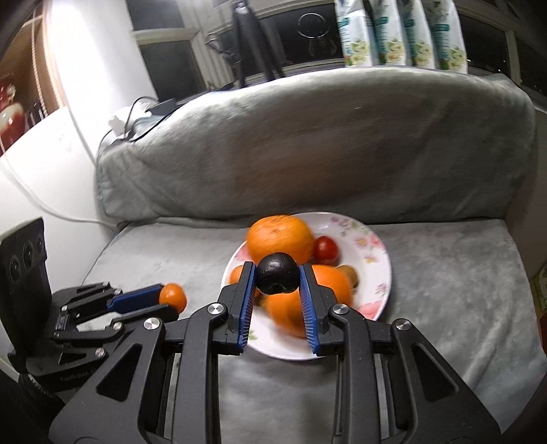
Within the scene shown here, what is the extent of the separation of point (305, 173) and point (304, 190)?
0.024 metres

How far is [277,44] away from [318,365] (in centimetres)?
129.4

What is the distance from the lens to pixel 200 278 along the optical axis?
0.901 feet

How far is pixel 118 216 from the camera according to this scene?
1.339 ft

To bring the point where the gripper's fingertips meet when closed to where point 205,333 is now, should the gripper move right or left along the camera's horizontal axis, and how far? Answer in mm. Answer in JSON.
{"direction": "left", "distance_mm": 25}

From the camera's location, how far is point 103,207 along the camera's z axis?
387mm

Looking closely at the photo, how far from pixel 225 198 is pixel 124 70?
1.925ft

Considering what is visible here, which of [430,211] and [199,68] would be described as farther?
[199,68]

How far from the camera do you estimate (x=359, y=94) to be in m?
0.168

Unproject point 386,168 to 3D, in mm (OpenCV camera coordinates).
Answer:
(125, -52, 210)

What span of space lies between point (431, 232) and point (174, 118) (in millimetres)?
383

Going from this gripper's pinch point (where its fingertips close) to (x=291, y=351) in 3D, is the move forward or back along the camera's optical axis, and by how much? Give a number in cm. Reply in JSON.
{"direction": "forward", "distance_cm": 2.2}

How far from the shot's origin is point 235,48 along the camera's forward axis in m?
0.264

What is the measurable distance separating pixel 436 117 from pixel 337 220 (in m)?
0.171

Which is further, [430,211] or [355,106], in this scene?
[430,211]

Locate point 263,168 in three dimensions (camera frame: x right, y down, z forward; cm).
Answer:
(-1.4, -5.6, 24.5)

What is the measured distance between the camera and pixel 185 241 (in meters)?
0.347

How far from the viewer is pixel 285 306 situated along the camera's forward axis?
0.154 m

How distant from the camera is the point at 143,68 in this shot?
18.38 inches

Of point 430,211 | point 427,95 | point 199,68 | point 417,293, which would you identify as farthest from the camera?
point 199,68

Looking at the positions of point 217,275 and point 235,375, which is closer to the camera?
point 235,375

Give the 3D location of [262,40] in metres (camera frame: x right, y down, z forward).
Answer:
(-0.019, -0.270, 0.241)

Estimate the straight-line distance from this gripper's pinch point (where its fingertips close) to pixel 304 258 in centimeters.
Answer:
8.0

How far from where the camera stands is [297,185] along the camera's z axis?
0.252 metres

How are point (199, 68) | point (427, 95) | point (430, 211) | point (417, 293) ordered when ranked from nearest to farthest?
point (427, 95) → point (417, 293) → point (430, 211) → point (199, 68)

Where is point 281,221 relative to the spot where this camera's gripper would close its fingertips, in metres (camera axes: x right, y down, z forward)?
(0.005, -0.030, 0.085)

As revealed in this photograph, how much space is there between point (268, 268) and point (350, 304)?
0.088 meters
